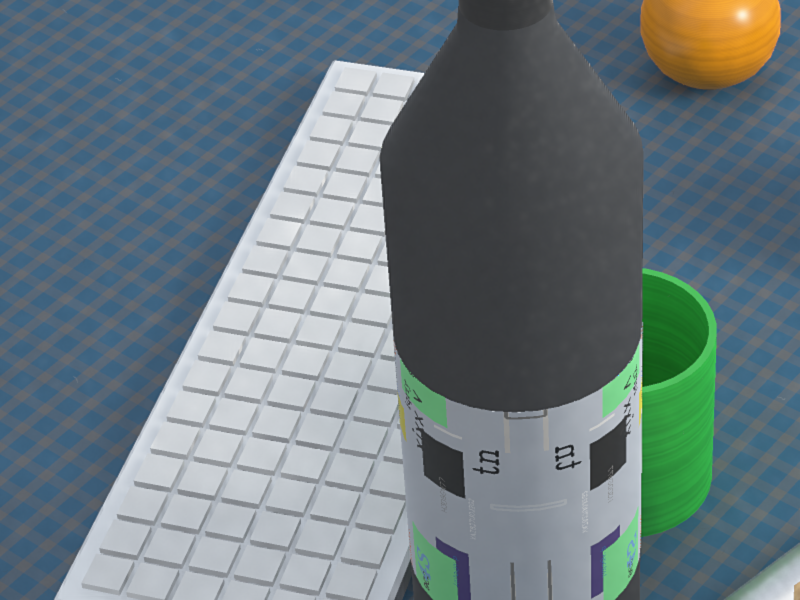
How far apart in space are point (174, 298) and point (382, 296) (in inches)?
3.88

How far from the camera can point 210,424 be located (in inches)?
43.57

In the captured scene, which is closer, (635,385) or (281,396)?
(635,385)

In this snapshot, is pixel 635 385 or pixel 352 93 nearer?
pixel 635 385

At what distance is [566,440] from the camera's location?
0.920 m

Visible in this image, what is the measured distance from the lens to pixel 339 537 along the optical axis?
1.056 m

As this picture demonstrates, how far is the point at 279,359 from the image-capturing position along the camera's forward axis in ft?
3.719

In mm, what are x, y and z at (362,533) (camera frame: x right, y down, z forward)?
(-15, 93, 1057)

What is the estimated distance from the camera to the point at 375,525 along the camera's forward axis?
1.059 meters

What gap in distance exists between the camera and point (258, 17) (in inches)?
52.87

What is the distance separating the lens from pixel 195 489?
1.080 meters

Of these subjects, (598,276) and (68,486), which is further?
(68,486)

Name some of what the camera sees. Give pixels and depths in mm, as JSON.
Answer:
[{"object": "keyboard", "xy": [279, 396], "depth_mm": 1117}]

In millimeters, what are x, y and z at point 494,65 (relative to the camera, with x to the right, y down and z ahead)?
(30, -74, 841)

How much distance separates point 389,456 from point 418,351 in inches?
7.21

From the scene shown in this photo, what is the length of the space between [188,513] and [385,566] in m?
0.085

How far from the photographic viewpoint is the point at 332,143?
4.075 feet

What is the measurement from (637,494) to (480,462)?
80mm
